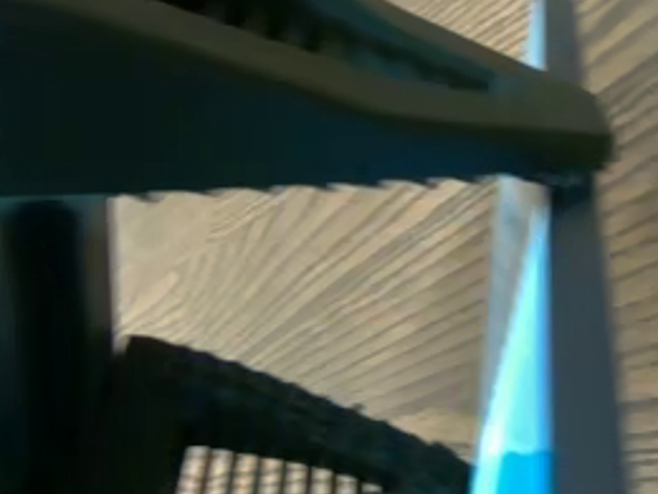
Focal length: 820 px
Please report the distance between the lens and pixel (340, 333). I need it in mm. It's roughly 377mm from the lens.
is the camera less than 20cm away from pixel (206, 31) yes
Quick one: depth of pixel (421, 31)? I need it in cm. It's 11.4cm away.
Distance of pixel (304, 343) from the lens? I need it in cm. 40.3cm or so.
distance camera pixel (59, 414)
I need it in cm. Roughly 15.5cm.
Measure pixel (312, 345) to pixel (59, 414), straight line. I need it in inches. Estimated: 9.7in.
